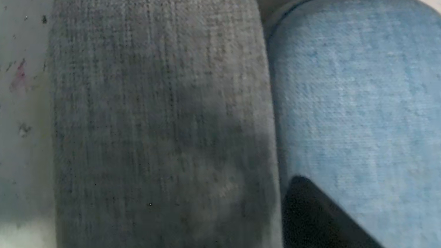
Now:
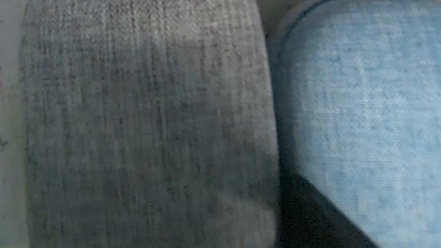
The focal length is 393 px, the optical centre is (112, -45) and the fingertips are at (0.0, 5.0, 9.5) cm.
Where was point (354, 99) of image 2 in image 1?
[330, 88]
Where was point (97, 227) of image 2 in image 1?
[116, 192]
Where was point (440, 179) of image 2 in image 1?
[409, 155]
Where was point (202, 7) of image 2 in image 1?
[208, 2]
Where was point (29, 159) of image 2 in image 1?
[57, 133]
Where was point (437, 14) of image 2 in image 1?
[402, 9]
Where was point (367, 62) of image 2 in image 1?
[341, 55]
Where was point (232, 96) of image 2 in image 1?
[234, 80]
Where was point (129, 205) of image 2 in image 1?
[144, 173]
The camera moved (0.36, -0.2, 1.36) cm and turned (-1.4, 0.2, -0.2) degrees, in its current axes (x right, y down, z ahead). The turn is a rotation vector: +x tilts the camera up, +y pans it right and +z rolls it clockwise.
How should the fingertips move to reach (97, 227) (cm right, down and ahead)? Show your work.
Match in image 1: (116, 192)
Lens distortion: small
Without the rotation = (116, 192) rotated by (1.4, -0.2, 0.2) degrees = (114, 179)
Shift in y = 179 − 227 = -48 px
Pixels from centre = 179 − (-45) = 224 px
Depth = (focal length × move down − pixels from centre × move ahead) / shift = (393 × (-0.2) − 224 × 1.36) / (-48) = (-78.6 − 304.64) / (-48) = -383.24 / (-48) = 8.0 cm
Right of the camera ≈ -0.3 cm
Down from the camera ≈ 5.2 cm
From the fingertips = (right, down, depth) − fingertips = (-0.3, 5.2, 8.0) − (0.0, 5.0, 9.5) = (-0.3, 0.2, -1.5) cm
If I closed now, would that point be between the fingertips? yes
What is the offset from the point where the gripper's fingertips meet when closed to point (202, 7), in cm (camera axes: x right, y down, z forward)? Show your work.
Match in image 1: (208, 2)
Lens distortion: small
Without the rotation = (208, 2) rotated by (1.4, -0.2, 0.2) degrees = (206, -7)
Shift in y = -7 − 7 = -14 px
Pixels from centre = -7 − (-45) = 38 px
Depth = (focal length × move down − pixels from centre × move ahead) / shift = (393 × (-0.2) − 38 × 1.36) / (-14) = (-78.6 − 51.68) / (-14) = -130.28 / (-14) = 9.3 cm
Right of the camera = (x − centre x) × depth / focal length = (202 − 112) × 9.3 / 393 = 2.1 cm
Down from the camera = (y − centre y) × depth / focal length = (7 − (-45)) × 9.3 / 393 = 1.2 cm
From the fingertips = (right, down, depth) − fingertips = (2.1, 1.2, 9.3) − (0.0, 5.0, 9.5) = (2.1, -3.8, -0.2) cm
If I closed now, would that point be between the fingertips? no
